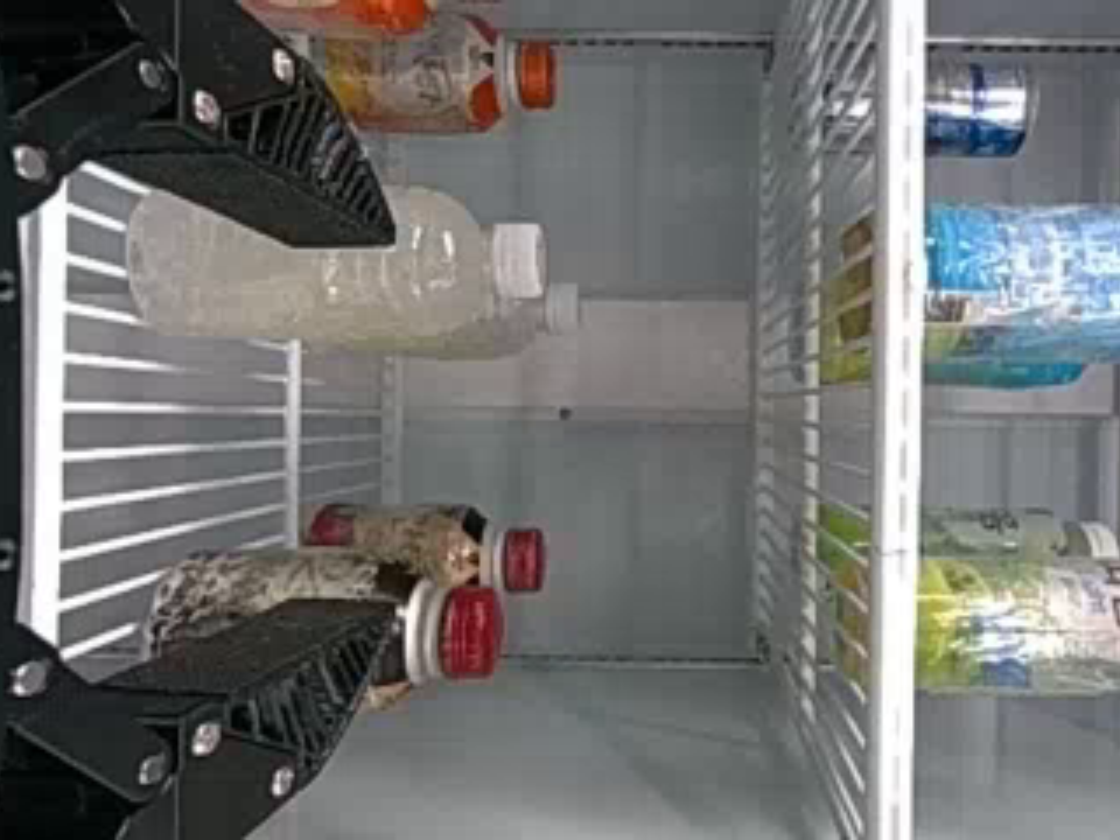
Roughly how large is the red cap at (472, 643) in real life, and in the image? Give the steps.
Physical size ≈ 3.5 cm
Opposite edges: (472, 589), (472, 677)
Size in the image = 677 - 589 = 88 px
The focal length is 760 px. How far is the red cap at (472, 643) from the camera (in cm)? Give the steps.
Depth = focal length × physical size / size in the image = 760 × 3.5 / 88 = 30.2 cm
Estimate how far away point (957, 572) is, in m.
0.310
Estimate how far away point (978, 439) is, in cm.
60.4
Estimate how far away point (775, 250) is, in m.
0.540
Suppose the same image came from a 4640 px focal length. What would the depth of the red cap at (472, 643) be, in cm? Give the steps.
Depth = focal length × physical size / size in the image = 4640 × 3.5 / 88 = 184.5 cm
